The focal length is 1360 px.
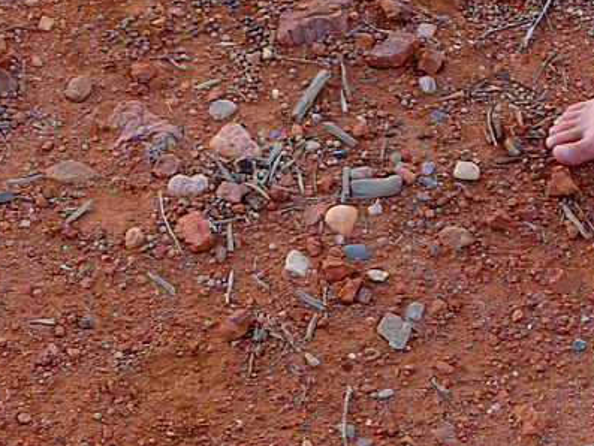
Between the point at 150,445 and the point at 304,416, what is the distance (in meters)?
0.25

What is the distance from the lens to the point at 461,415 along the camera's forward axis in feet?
7.18

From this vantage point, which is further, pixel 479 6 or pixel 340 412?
pixel 479 6

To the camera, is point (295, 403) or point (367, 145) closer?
point (295, 403)

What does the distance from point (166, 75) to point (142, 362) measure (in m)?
0.70

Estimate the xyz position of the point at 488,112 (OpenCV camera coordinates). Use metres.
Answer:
(0.37, -0.21, 2.67)

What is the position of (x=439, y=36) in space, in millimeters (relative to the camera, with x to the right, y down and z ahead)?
(292, -382, 2808)

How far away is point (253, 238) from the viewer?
2443 millimetres

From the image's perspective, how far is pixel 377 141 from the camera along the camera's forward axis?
8.55 feet

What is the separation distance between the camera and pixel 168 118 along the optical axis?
263cm

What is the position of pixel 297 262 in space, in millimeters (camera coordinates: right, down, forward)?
(0, 70, 2392)

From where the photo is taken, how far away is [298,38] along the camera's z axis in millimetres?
2762

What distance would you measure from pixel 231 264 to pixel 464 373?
457mm

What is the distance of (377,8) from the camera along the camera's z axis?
112 inches

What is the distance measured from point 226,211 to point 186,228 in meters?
0.09

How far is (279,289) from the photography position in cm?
236

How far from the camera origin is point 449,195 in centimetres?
251

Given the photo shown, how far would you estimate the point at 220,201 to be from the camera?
249cm

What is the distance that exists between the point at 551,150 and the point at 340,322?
0.58 metres

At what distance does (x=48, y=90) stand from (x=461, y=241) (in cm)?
88

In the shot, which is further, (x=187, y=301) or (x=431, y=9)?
(x=431, y=9)
